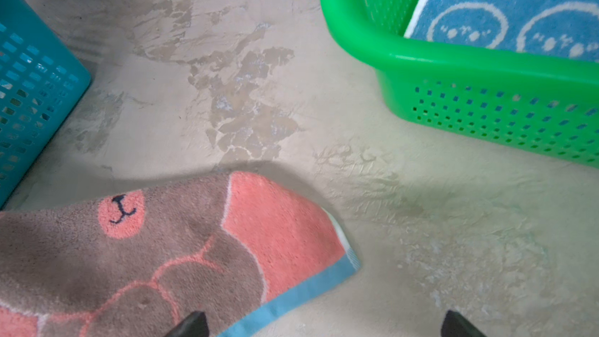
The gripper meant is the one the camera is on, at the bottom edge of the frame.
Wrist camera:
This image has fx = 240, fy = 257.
Input: Is the gripper currently to the right of the green basket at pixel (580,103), so that it must move left? Return a boolean.
Output: False
Input: Test item: indicate whether the towel at pixel (218,244) is located left or right of the gripper. Use a full sentence.
Output: In this image, the towel at pixel (218,244) sits on the gripper's left.
Input: Suppose you drive the end effector forward by 5 cm. Would you still come up short of the green basket? Return a boolean.
Output: False
Input: Forward gap along the tool axis between gripper tips and the towel at pixel (218,244)? Use a full sentence.
Output: The approach depth from the fingertips to the towel at pixel (218,244) is about 7.9 cm.
